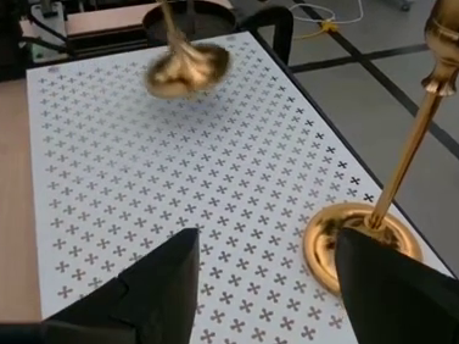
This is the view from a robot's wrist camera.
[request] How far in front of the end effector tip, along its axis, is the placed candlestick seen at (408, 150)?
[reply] 6.6 cm
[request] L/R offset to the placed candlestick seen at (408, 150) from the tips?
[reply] 6.7 cm to the right
